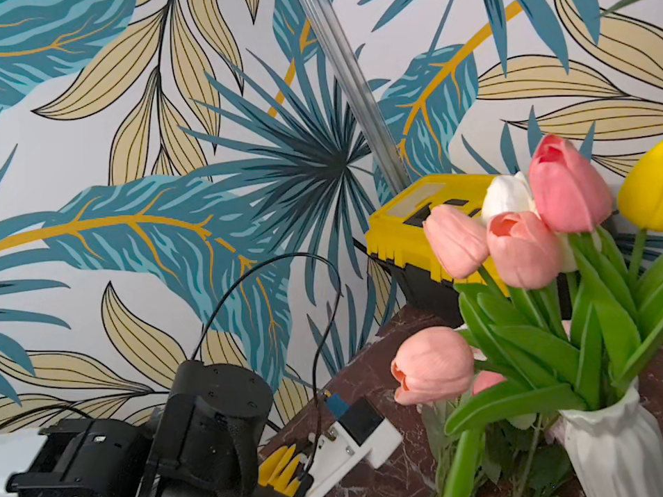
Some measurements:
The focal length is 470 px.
Which half of the photo, left or right, would you crop off to keep the bloom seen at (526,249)? Left
Which way should the camera turn, right or left, for the bloom to still be visible after whatever is at the centre of the current view has left the frame? Right
